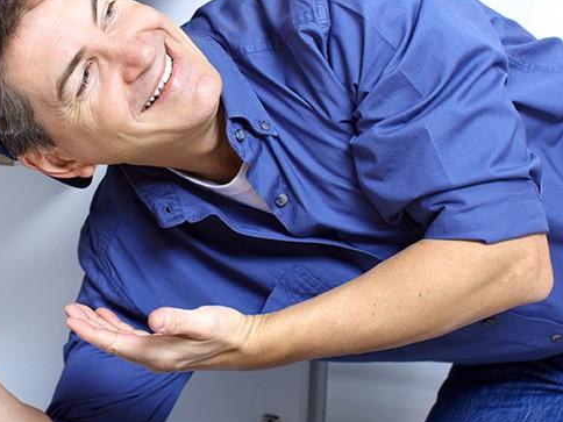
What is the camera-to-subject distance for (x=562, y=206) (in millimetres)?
1152

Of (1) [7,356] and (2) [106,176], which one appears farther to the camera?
(1) [7,356]

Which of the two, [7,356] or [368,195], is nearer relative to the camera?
[368,195]

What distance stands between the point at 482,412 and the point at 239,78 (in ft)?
1.51

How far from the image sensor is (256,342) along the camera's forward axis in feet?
3.23

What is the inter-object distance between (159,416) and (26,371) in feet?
1.32

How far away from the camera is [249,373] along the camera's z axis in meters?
1.39

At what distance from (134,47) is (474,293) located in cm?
32

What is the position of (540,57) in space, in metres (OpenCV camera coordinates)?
(0.23, -0.14, 1.18)

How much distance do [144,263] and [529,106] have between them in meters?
0.37

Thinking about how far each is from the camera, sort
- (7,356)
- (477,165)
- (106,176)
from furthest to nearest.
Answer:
(7,356)
(106,176)
(477,165)

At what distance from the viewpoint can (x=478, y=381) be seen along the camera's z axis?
1367 millimetres

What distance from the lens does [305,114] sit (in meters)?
1.10

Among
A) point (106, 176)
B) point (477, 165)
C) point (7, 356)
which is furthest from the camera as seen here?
point (7, 356)

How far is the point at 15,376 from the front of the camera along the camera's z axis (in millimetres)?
1567

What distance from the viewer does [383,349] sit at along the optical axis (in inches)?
42.1

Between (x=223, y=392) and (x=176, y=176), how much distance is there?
351 millimetres

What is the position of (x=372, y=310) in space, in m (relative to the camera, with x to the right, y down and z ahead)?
(0.07, 0.08, 1.01)

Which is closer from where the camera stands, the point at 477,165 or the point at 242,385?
the point at 477,165

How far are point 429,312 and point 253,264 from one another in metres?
0.22

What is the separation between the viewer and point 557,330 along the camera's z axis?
1.21 m

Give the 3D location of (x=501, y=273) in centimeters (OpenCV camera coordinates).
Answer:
(17, 5, 102)

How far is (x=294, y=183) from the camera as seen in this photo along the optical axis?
1.10 metres
